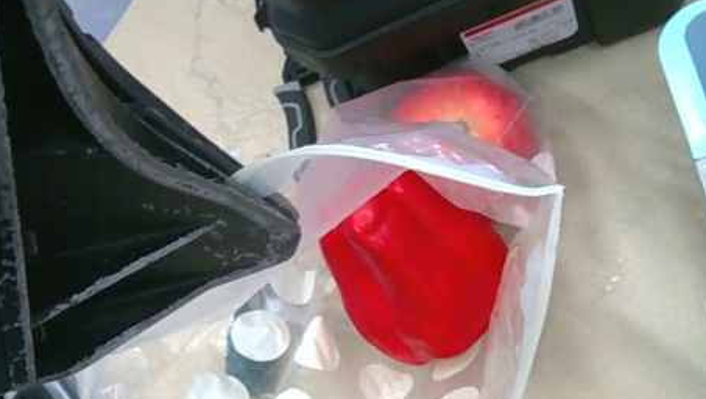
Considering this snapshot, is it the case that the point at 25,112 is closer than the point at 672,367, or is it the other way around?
the point at 25,112

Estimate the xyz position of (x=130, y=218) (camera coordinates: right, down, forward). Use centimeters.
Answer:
(-4.7, 0.4, 14.3)

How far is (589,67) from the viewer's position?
38.1 cm

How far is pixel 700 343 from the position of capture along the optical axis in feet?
1.02

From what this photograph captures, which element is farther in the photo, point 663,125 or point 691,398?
point 663,125

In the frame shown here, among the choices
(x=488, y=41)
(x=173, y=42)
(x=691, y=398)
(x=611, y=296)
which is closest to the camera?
(x=691, y=398)

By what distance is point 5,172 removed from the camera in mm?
101

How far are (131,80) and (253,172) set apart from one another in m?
0.04

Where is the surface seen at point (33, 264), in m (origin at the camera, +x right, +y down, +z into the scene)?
(-0.065, 0.013, 0.135)

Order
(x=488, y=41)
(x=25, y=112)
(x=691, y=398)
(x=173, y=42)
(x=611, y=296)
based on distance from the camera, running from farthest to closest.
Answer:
1. (x=173, y=42)
2. (x=488, y=41)
3. (x=611, y=296)
4. (x=691, y=398)
5. (x=25, y=112)

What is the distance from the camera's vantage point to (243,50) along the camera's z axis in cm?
50.1

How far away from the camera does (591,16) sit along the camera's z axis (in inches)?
13.94

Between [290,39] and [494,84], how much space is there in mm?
99

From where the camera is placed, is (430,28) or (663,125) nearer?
(430,28)

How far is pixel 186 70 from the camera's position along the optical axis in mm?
522

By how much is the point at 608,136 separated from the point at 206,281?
26.4 cm

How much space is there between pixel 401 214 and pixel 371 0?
94mm

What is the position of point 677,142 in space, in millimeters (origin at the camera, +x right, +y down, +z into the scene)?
(164, -28, 347)

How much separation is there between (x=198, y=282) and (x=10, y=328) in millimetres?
52

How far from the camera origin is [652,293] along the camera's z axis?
12.89 inches

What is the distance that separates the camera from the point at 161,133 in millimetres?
146

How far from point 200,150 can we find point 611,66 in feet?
0.94

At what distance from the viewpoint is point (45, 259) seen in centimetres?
13.7
